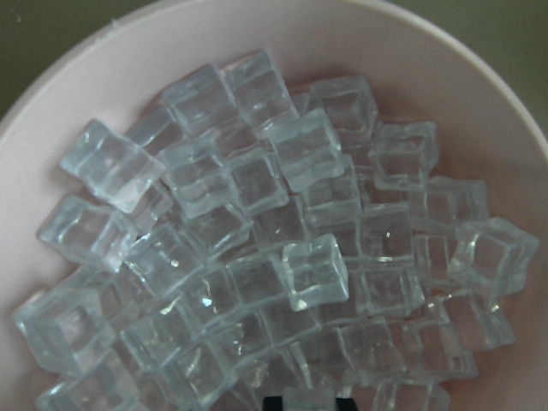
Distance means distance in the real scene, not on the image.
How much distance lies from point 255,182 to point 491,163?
0.091m

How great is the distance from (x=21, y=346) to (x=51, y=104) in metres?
0.083

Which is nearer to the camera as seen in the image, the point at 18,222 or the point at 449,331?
the point at 18,222

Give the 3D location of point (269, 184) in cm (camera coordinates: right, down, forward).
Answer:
(-0.2, -0.8, 16.0)

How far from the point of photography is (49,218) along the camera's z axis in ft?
0.477

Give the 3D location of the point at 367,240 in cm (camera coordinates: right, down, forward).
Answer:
(3.9, 1.5, 16.8)

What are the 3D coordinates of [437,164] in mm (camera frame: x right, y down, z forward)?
(70, -17, 170)

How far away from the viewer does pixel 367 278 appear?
168 mm

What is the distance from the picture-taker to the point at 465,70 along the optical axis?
0.436 feet

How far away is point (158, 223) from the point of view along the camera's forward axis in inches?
6.35

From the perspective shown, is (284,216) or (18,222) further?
(284,216)

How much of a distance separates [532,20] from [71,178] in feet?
0.911

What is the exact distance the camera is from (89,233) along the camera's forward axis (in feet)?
0.482

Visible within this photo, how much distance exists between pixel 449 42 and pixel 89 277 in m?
0.153

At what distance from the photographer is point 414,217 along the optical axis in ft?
0.543

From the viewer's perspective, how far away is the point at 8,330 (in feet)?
0.442

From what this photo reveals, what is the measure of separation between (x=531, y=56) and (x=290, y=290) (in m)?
0.216

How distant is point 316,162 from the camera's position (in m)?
0.158

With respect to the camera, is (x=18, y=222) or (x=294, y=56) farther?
(x=294, y=56)

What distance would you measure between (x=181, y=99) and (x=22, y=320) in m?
0.096

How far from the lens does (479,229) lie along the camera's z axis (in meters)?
0.153
